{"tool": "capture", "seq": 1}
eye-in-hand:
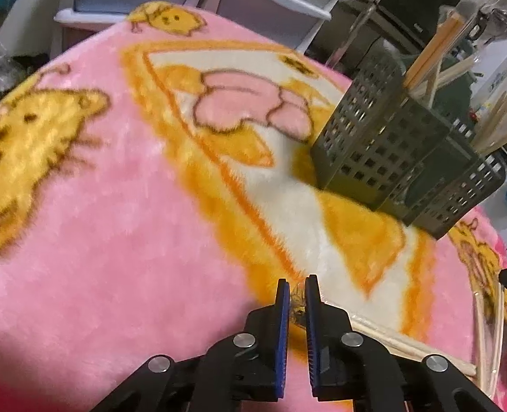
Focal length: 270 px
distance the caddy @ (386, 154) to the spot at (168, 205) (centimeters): 16.4
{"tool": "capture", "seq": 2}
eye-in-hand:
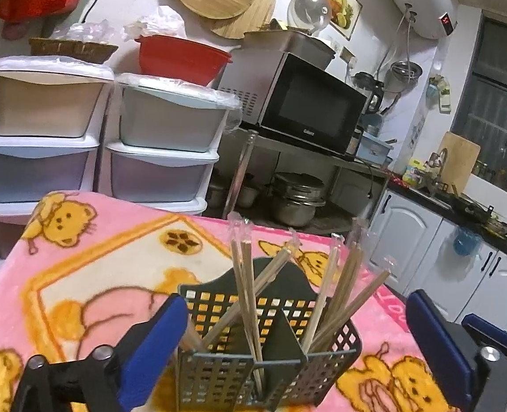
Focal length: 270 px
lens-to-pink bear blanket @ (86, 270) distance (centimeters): 36.8
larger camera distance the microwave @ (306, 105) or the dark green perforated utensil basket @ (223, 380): microwave
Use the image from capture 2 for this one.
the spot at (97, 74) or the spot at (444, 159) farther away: spot at (444, 159)
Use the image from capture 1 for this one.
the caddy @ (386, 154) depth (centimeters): 19.5
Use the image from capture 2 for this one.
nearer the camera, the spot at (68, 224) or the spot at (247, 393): spot at (247, 393)
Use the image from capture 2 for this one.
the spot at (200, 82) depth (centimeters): 72.3
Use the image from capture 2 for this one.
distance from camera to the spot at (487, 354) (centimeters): 4.9
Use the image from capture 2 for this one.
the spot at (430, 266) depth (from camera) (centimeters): 139.6
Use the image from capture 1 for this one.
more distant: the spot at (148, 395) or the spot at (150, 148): spot at (150, 148)
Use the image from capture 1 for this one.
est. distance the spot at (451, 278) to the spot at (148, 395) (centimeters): 28.9
